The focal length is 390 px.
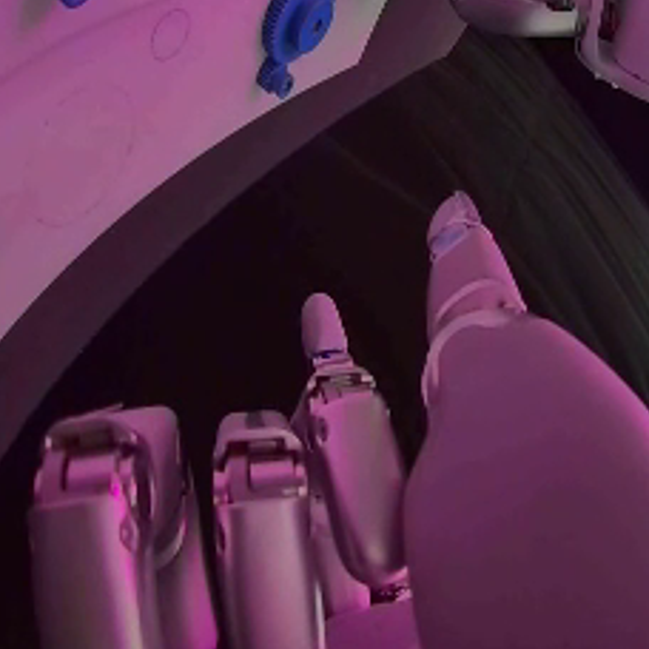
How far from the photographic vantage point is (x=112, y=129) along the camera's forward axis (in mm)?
188

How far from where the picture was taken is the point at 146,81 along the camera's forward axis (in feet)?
0.622

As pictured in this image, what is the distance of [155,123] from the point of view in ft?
0.702

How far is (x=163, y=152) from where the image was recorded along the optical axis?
23.4 centimetres

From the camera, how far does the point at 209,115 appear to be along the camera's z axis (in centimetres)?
25.1
